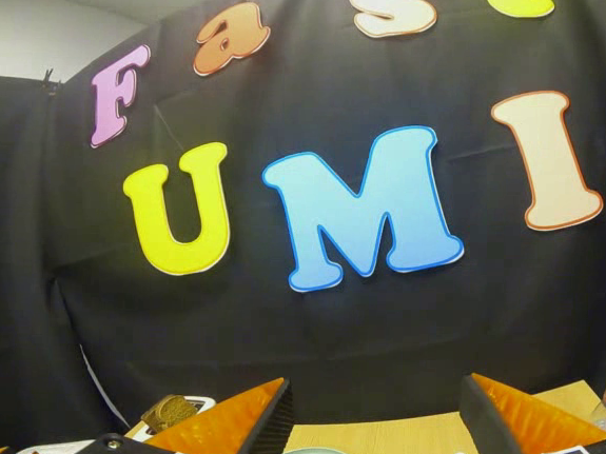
(1) camera to the spot at pixel (514, 258) distance pls
Solution: 0.542m.
(2) If you stretched a string from the spot at pixel (376, 280) straight to the spot at pixel (355, 93), how long would it be?
Solution: 0.438m.
(3) Quick one: depth of the spot at pixel (425, 356)?
Solution: 0.600m.
(4) I need to know if the spot at pixel (355, 93) is closer than 0.5m to the camera.
Solution: No.
